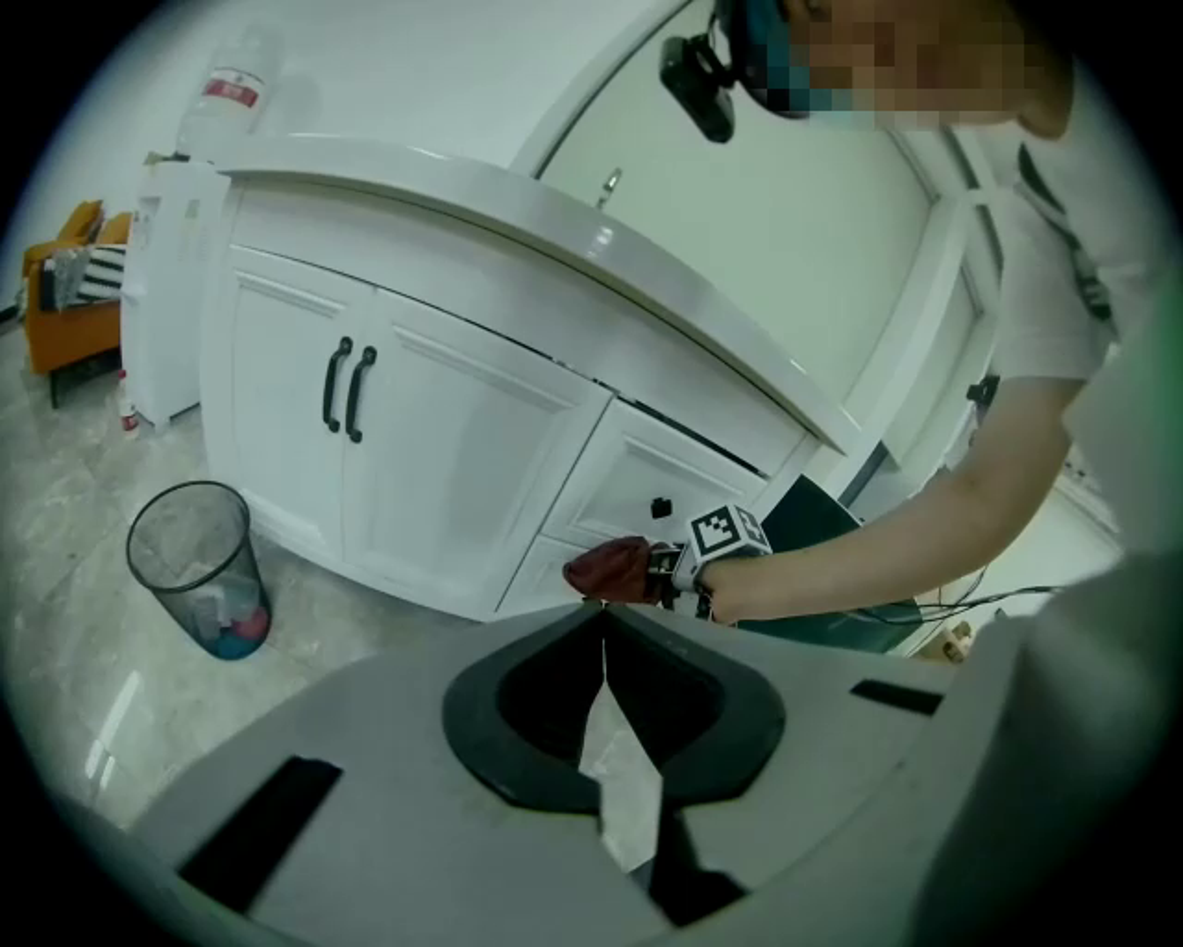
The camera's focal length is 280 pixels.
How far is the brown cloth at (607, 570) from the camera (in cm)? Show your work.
Actual size ≈ 12.2 cm
Edge pixels: (564, 570), (646, 570)
Size in the image = 646 - 564 = 82 px
Depth = focal length * actual size / size in the image = 280 * 12.2 / 82 = 41.7 cm
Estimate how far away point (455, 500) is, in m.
0.339
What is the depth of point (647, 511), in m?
0.386
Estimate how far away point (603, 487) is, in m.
0.355
